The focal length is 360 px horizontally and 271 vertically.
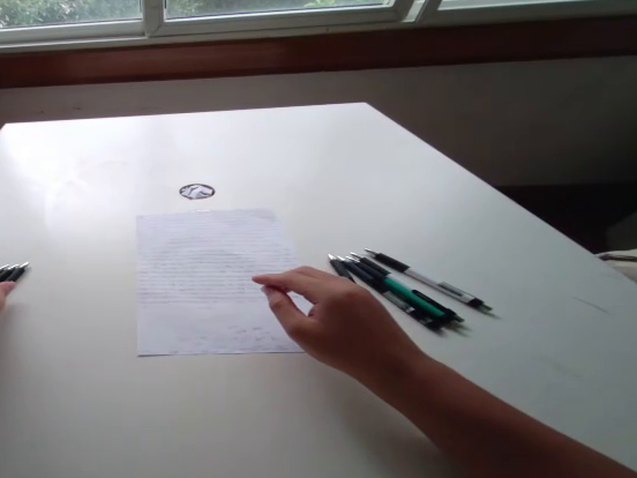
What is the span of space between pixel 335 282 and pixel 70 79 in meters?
1.40

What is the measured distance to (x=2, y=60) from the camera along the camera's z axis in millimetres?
920

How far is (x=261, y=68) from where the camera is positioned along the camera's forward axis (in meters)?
1.37

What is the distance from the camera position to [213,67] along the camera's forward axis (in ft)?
4.20

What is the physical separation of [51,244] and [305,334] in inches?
14.40

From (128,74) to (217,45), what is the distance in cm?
32.0

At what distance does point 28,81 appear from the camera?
3.408 ft

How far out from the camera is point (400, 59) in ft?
4.78

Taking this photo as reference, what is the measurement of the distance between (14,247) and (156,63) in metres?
1.14

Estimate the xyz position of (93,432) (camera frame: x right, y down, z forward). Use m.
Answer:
(-0.193, 0.250, 0.283)

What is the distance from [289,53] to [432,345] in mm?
1306

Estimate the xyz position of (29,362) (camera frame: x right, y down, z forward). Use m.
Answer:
(-0.263, 0.164, 0.272)

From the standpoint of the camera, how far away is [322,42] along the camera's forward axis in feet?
4.33

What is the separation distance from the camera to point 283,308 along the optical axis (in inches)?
13.32

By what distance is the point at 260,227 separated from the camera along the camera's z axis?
550mm

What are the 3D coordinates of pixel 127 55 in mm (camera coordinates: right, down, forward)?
(-577, -819, 1110)

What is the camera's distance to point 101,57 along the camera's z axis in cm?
107.5
